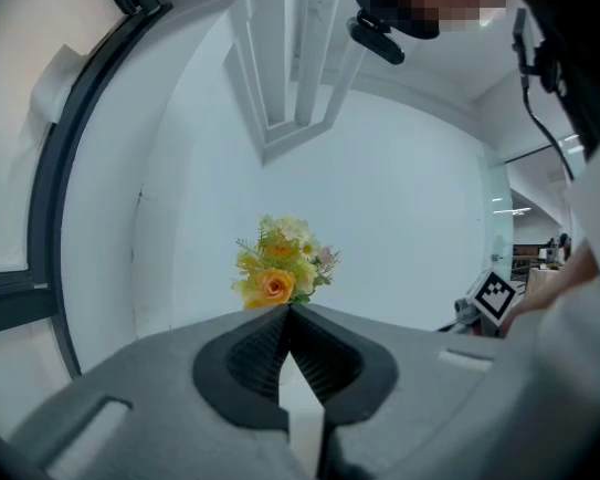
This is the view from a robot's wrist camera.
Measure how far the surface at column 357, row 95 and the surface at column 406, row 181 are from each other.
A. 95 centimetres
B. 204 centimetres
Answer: A
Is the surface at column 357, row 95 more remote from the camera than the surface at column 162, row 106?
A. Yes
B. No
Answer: A
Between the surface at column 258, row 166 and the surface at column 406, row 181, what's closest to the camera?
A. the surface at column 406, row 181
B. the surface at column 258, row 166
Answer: B
